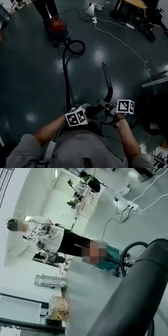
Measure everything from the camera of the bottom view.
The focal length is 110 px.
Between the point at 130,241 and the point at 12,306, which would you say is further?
the point at 12,306

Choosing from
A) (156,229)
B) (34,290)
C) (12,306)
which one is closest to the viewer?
(156,229)

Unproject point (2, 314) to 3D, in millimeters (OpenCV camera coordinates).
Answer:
(-2181, 1442, 2284)

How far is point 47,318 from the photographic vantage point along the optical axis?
104.06 inches

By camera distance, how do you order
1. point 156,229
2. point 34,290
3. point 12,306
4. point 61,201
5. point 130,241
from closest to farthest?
point 156,229, point 130,241, point 12,306, point 34,290, point 61,201

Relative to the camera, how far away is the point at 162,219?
3.596 ft

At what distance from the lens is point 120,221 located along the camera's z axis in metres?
1.956

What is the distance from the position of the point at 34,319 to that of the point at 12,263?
2678mm

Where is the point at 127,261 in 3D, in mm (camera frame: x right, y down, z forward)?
(549, 98, 1358)

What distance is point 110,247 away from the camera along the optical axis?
1452mm

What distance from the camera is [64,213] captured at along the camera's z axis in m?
8.843

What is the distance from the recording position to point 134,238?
1.429 metres

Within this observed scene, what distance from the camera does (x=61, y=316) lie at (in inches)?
105.34

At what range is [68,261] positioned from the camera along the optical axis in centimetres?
494.4

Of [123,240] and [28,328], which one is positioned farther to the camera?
[28,328]

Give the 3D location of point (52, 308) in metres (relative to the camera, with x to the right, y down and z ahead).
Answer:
(-0.841, 1.397, 2.584)

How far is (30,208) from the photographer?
5.714 metres

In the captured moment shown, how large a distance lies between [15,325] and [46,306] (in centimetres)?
125.7

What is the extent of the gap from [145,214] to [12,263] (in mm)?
4777

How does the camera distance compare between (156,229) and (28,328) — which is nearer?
(156,229)

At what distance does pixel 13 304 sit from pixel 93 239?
9.562 ft

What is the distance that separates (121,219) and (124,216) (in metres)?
0.080

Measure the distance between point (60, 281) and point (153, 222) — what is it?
363.7 centimetres
